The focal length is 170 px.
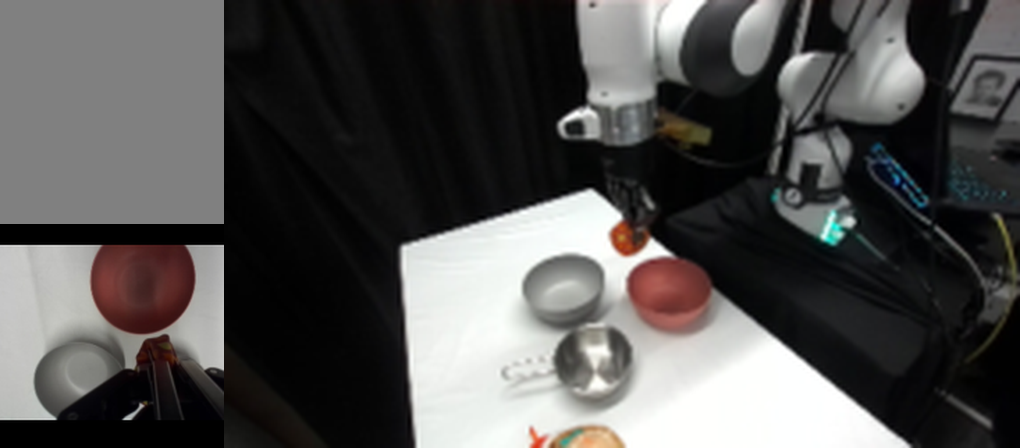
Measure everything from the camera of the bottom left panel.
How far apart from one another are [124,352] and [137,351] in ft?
0.091

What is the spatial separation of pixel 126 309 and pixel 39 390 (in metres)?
0.232

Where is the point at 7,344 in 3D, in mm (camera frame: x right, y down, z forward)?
(-224, 18, 387)

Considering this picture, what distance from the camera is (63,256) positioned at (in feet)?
1.097

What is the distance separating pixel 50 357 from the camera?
0.335 m

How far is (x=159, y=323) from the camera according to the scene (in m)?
0.306

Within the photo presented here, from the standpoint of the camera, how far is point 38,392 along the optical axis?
1.115 ft

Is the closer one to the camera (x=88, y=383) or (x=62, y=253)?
(x=62, y=253)

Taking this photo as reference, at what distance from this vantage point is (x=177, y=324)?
348mm

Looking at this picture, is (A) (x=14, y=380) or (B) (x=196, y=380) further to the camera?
(A) (x=14, y=380)

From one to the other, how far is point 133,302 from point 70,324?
14.0 centimetres

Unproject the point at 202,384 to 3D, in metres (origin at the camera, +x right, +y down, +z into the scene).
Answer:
(0.048, 0.026, 0.086)

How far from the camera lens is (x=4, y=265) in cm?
34.7

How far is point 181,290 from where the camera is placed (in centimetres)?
30.1

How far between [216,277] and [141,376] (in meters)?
0.319

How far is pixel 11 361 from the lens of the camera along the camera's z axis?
39.5 centimetres

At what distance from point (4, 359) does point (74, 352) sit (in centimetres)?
15.8

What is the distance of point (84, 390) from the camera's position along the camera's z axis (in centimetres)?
39.6

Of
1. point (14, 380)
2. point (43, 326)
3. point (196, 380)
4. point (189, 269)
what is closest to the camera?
point (196, 380)

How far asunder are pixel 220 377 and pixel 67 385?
347 millimetres

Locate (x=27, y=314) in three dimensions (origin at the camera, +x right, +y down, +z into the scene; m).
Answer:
(-0.176, -0.044, 0.368)

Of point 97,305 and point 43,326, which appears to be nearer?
point 97,305

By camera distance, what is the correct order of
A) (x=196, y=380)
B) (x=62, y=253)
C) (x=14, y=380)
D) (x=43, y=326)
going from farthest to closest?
(x=14, y=380)
(x=43, y=326)
(x=62, y=253)
(x=196, y=380)
